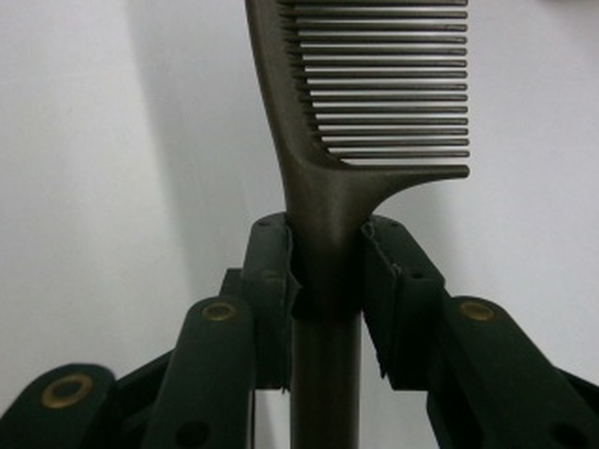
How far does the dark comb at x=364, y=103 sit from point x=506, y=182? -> 126mm
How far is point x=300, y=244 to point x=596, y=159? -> 171mm
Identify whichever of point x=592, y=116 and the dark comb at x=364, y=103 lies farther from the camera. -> Point x=592, y=116
